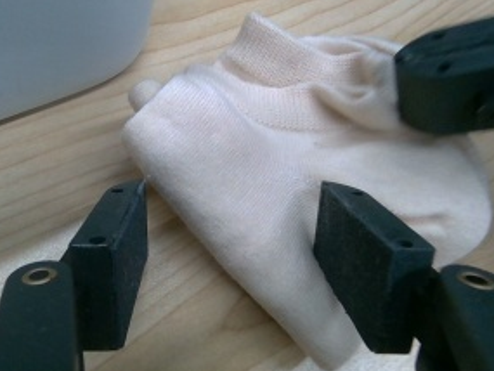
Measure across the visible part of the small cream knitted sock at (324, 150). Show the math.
True size ≈ 6.2 cm
Endpoints: (210, 249), (394, 90)
Apparent size = √((394 - 210)² + (249 - 90)²) = 243 px
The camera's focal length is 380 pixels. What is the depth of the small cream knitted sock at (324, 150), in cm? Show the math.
Distance from the camera = focal length × true size / apparent size = 380 × 6.2 / 243 = 9.7 cm
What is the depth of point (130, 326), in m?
0.101
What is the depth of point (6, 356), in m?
0.048
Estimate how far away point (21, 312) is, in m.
0.055
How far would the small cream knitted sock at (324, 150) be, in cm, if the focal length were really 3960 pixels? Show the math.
Distance from the camera = focal length × true size / apparent size = 3960 × 6.2 / 243 = 101.0 cm
